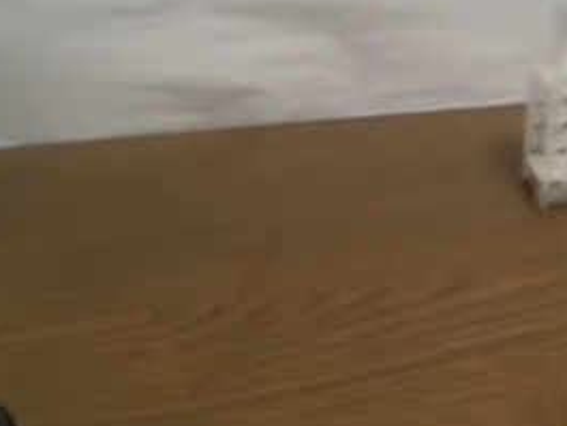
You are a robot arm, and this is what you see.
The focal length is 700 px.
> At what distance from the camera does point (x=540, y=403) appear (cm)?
32.4cm.
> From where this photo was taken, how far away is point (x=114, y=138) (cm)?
65.3cm.
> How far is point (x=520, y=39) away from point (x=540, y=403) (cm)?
38.2cm.
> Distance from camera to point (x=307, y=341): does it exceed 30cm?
Yes.
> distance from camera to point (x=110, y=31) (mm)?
601mm.
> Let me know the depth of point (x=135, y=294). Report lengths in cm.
44.0cm.
